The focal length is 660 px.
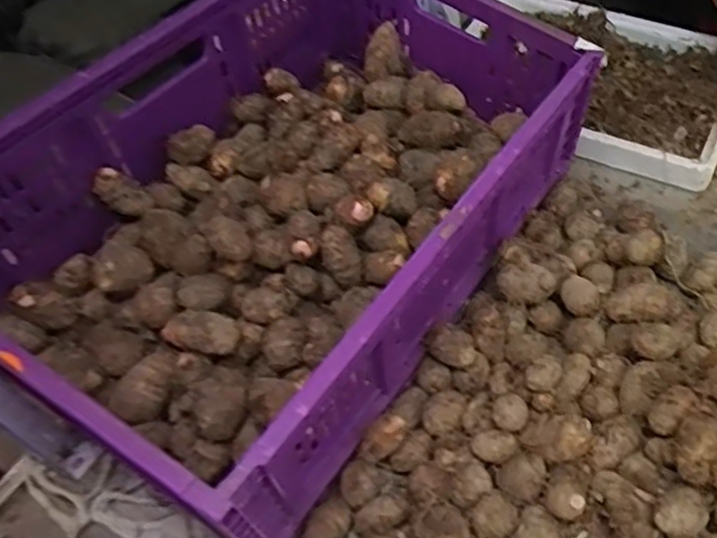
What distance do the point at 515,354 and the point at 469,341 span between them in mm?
55

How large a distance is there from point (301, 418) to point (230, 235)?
0.888 feet

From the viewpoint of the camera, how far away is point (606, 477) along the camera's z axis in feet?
2.000

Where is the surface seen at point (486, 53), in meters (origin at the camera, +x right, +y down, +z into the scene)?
(0.155, -0.260, 0.774)

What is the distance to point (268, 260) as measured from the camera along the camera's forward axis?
29.17 inches

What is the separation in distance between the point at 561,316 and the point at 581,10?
50.8 cm

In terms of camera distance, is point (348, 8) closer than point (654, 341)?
No

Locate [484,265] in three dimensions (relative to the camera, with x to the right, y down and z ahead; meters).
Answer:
(0.150, -0.005, 0.766)

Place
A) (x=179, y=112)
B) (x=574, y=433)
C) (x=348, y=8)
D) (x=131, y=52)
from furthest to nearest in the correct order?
1. (x=348, y=8)
2. (x=179, y=112)
3. (x=131, y=52)
4. (x=574, y=433)

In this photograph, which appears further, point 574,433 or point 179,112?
point 179,112

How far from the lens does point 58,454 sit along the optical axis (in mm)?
759

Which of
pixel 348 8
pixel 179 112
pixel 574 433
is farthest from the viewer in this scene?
pixel 348 8

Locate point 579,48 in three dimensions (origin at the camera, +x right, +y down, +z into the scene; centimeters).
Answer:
(25.0, -25.2, 70.7)

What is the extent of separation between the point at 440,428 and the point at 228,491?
0.826 ft

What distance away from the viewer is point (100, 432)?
1.713 feet

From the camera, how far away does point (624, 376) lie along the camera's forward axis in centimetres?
66.8

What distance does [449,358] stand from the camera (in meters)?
0.687

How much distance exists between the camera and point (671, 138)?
86.7 cm

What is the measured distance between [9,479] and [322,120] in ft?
1.592

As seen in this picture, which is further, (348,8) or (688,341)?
(348,8)

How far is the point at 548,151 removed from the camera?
766mm

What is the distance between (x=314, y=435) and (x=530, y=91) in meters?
0.495

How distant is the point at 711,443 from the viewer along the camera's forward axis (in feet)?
1.843
